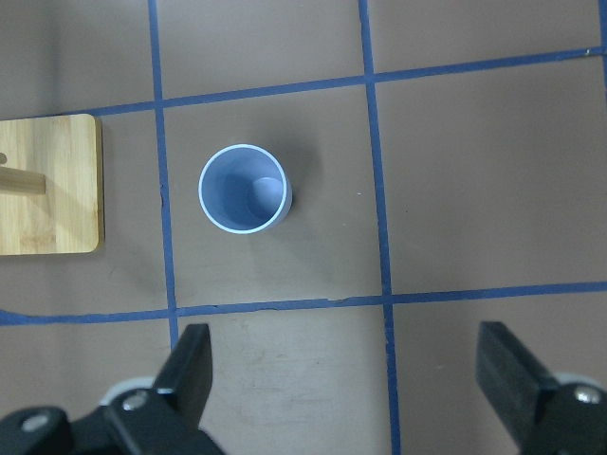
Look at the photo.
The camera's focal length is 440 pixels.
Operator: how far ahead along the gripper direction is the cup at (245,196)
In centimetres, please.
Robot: 33.1
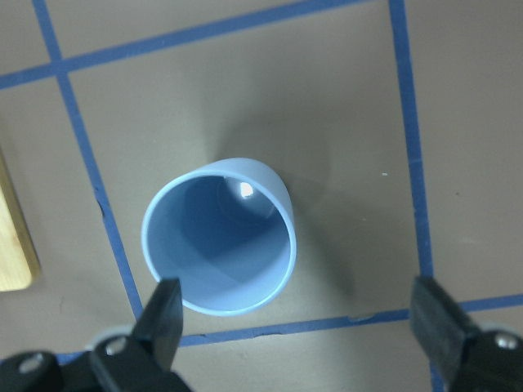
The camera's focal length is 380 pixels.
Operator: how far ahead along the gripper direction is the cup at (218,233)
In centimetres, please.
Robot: 11.4
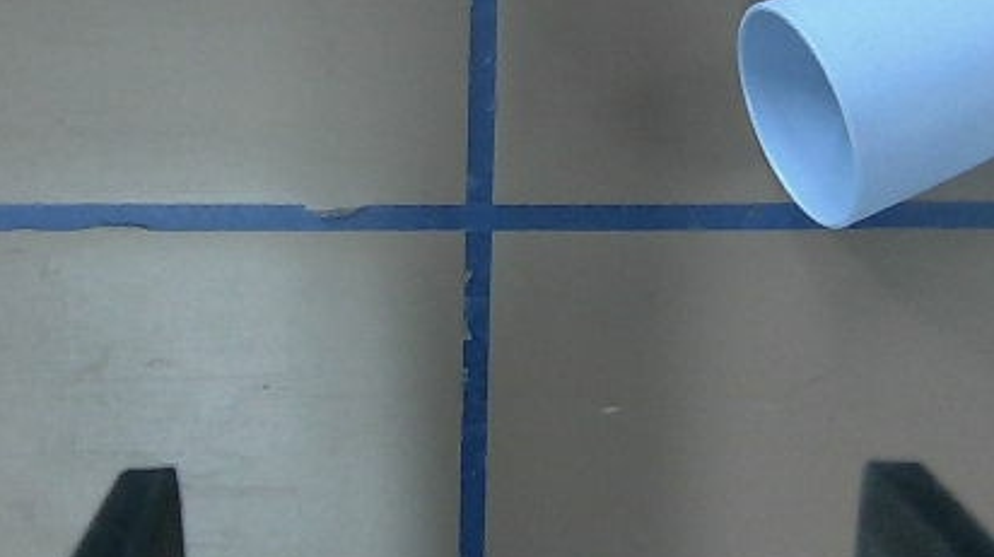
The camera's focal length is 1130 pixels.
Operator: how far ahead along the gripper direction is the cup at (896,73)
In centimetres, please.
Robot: 19.1
